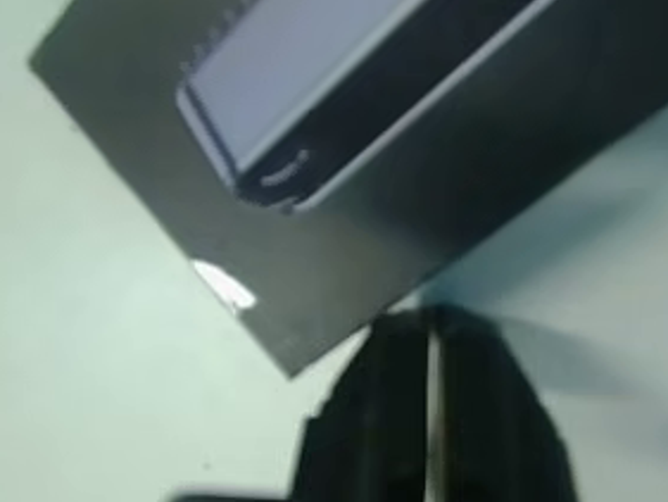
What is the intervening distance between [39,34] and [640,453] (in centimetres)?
11.7

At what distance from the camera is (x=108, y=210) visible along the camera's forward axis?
0.130 meters

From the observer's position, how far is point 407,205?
90mm

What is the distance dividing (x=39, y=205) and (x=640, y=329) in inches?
4.13

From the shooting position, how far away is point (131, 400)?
13.8 cm

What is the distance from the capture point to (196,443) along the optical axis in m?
0.135

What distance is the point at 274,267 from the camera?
10.0 cm

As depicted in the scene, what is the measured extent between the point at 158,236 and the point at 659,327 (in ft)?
0.276

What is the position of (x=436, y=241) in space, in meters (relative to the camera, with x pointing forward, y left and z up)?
(0.090, -0.013, 0.001)

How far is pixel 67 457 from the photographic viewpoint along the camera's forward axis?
0.486ft

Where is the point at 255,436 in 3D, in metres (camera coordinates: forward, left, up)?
(0.130, 0.015, -0.035)

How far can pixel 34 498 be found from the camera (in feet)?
0.509

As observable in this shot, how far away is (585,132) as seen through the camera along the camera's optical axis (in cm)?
8.3

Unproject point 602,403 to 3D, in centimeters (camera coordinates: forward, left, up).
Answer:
(10.5, -4.2, -2.4)

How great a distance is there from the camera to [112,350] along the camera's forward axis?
5.40 inches
